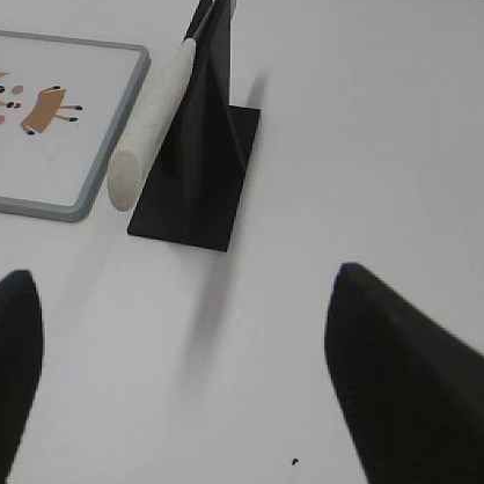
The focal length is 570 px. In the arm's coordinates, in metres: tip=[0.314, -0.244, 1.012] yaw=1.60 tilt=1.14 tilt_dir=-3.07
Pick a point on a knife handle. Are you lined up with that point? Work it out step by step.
Knife handle: pixel (139, 144)
Where the gripper would land if lowered vertically: below the image
Gap right in the image ≈ -0.029 m
Gap up in the image ≈ 0.145 m
Image right, in the arm's axes = (cos(yaw), sin(yaw)) = (cos(1.60), sin(1.60)) = (-0.029, 1.000)
Image up, in the arm's axes = (-sin(yaw), cos(yaw)) = (-1.000, -0.029)
Move = gap right × image right + gap up × image up = -0.029 × (-0.029, 1.000) + 0.145 × (-1.000, -0.029) = (-0.144, -0.033) m
New position = tip + move = (0.314, -0.244) + (-0.144, -0.033) = (0.170, -0.277) m
Length of the move = √((-0.144)² + (-0.033)²) = 0.148 m
Lined up (within 0.02 m)? 0.148 ≥ 0.02, so no
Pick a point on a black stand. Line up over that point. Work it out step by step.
Black stand: pixel (188, 202)
Where the gripper would land if lowered vertically: below the image
Gap right in the image ≈ -0.013 m
Gap up in the image ≈ 0.192 m
Image right, in the arm's axes = (cos(yaw), sin(yaw)) = (cos(1.60), sin(1.60)) = (-0.029, 1.000)
Image up, in the arm's axes = (-sin(yaw), cos(yaw)) = (-1.000, -0.029)
Move = gap right × image right + gap up × image up = -0.013 × (-0.029, 1.000) + 0.192 × (-1.000, -0.029) = (-0.192, -0.019) m
New position = tip + move = (0.314, -0.244) + (-0.192, -0.019) = (0.122, -0.263) m
Length of the move = √((-0.192)² + (-0.019)²) = 0.193 m
Lined up to begin with (within 0.02 m)? 0.193 ≥ 0.02, so no
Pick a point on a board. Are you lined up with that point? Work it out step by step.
Board: pixel (49, 100)
Where the gripper would land if lowered vertically: below the image
Gap right in the image ≈ -0.141 m
Gap up in the image ≈ 0.350 m
Image right, in the arm's axes = (cos(yaw), sin(yaw)) = (cos(1.60), sin(1.60)) = (-0.029, 1.000)
Image up, in the arm's axes = (-sin(yaw), cos(yaw)) = (-1.000, -0.029)
Move = gap right × image right + gap up × image up = -0.141 × (-0.029, 1.000) + 0.350 × (-1.000, -0.029) = (-0.346, -0.151) m
New position = tip + move = (0.314, -0.244) + (-0.346, -0.151) = (-0.032, -0.395) m
Length of the move = √((-0.346)² + (-0.151)²) = 0.378 m
Lined up (within 0.02 m)? 0.378 ≥ 0.02, so no
